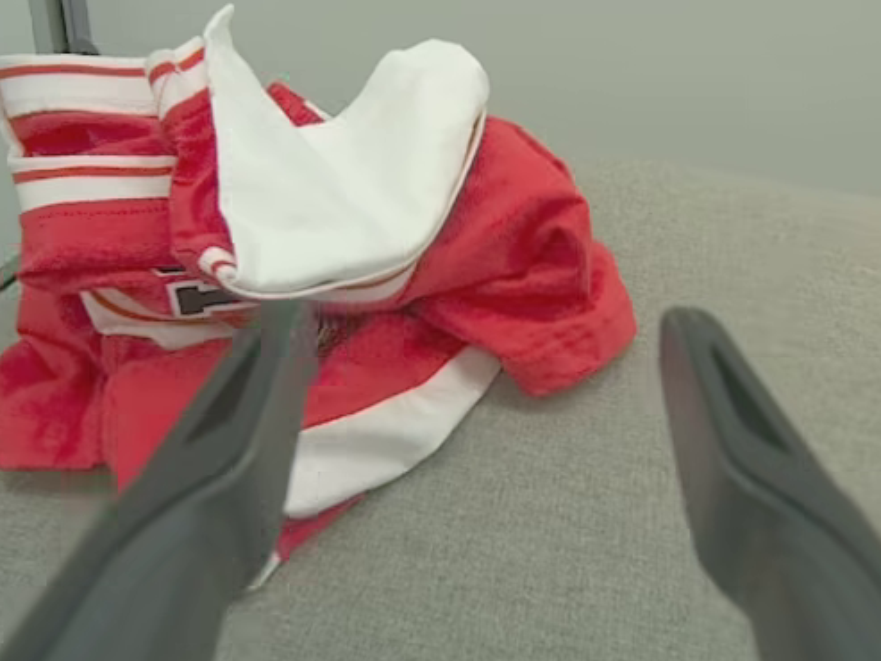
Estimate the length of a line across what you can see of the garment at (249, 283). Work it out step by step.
Real size ≈ 21.1 cm
Edges: (21, 272), (628, 302)
Size in the image = sqrt((628 - 21)^2 + (302 - 272)^2) = 608 px
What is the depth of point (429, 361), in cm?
31.4
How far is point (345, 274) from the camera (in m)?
0.26
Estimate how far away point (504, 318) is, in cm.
31.0
